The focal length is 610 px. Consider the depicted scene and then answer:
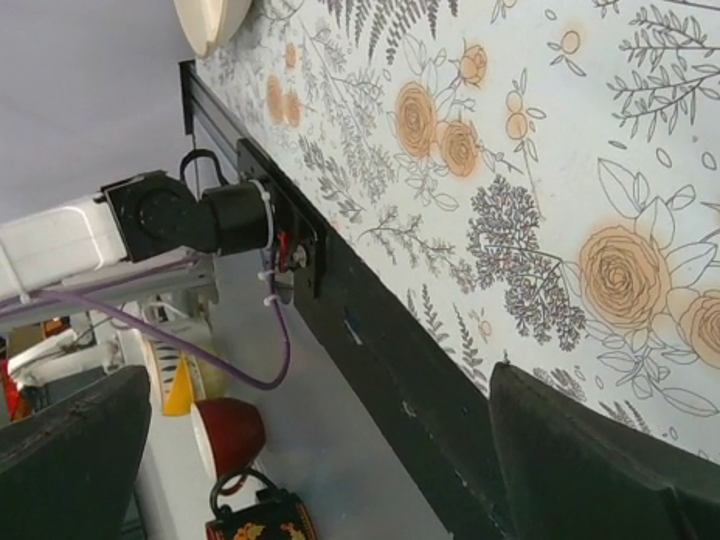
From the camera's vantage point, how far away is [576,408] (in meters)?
0.111

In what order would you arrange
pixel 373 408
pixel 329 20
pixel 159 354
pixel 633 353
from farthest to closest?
pixel 159 354 > pixel 373 408 > pixel 329 20 > pixel 633 353

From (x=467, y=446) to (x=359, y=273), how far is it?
144mm

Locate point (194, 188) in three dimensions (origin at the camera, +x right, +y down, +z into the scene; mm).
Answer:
(-234, -115, 858)

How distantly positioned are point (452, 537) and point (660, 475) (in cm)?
34.2

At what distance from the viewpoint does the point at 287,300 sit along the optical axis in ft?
1.942

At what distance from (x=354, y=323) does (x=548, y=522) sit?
0.354m

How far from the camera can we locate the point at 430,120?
319 mm

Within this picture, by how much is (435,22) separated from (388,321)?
0.189m

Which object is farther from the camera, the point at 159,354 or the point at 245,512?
the point at 159,354

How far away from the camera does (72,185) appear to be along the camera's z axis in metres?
0.776

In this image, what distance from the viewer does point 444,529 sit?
0.398m

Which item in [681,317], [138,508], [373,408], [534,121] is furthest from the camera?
[138,508]

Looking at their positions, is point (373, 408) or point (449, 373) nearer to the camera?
point (449, 373)

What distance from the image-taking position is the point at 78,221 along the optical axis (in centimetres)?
46.7

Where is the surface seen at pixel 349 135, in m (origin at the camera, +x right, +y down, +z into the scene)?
(-0.007, -0.087, 0.403)

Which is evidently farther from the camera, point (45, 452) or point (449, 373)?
point (449, 373)

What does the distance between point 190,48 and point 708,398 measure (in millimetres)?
714

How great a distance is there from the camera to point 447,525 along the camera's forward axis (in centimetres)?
39.2

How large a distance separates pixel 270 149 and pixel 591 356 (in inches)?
14.72

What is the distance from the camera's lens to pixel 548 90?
0.804 feet

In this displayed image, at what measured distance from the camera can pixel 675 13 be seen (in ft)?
0.637

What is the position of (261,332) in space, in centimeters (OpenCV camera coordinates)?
(-11.7, 7.5, 71.5)
